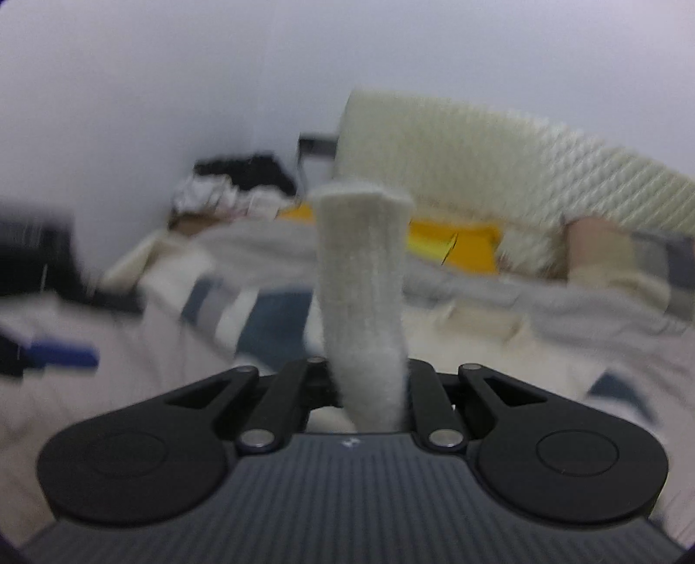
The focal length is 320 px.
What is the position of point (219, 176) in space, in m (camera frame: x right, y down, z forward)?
(-0.515, -0.355, 1.097)

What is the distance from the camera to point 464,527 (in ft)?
0.112

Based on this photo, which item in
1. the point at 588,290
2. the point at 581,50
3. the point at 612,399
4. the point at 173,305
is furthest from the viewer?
the point at 581,50

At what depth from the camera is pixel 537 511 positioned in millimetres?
34

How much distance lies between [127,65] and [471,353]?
124.0 cm

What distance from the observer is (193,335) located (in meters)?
0.387

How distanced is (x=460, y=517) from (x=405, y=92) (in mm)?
1281

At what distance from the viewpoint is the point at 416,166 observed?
1.064 metres

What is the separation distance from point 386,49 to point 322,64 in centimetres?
28.5

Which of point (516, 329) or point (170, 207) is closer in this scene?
point (516, 329)

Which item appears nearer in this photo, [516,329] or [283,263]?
[516,329]

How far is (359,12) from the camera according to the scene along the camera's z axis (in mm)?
1049

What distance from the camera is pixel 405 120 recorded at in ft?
3.446

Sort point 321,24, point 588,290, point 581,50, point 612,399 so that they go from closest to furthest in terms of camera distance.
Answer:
point 612,399 < point 588,290 < point 581,50 < point 321,24

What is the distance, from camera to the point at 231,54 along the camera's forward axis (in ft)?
3.563

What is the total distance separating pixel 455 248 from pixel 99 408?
2.739 feet

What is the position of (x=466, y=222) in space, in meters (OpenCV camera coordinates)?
(0.374, -0.163, 1.035)

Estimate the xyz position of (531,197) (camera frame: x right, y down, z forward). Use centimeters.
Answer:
(58.9, -24.5, 94.3)

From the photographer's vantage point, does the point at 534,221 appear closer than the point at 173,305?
No

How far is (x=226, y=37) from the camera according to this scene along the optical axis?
1.014m

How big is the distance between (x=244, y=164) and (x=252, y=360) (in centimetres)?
108.6

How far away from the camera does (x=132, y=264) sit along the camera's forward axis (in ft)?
1.474

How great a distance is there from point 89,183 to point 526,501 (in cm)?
113.8
